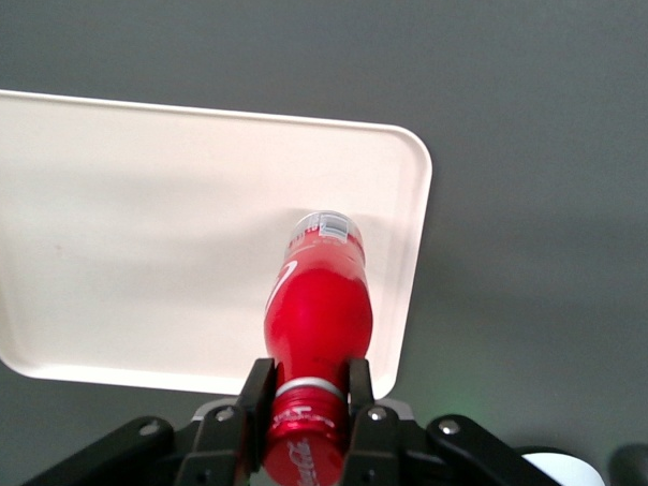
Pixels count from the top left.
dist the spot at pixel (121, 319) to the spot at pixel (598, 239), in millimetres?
422
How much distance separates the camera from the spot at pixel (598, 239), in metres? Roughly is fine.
0.33
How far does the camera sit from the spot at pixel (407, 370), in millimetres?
396
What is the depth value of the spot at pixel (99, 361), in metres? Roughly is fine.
0.40
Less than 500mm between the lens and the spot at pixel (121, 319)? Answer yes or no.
yes
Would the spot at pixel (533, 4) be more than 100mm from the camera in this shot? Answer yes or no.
yes
